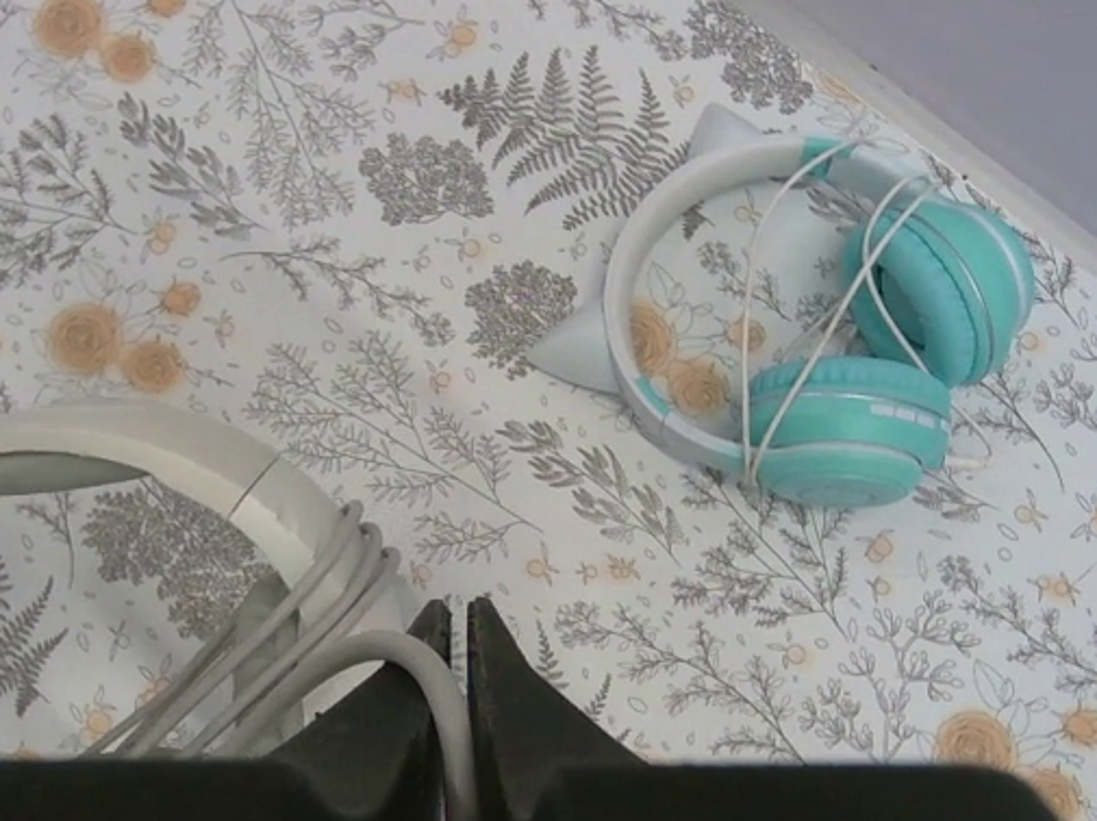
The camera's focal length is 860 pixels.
(1) If the ear cup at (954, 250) had to be moved to sit on the centre marker, should it go right or left?
Solution: Left
(2) If a printer prints this photo starting from its top edge, which of the teal headphones or the ear cup gets printed first?
Solution: The ear cup
(3) If the camera had to face the teal headphones squarely, which way would it rotate, right or left?
Solution: Right
(4) To drag the teal headphones away from the centre of the photo, which way should it be pulled, right or left?
Solution: Right
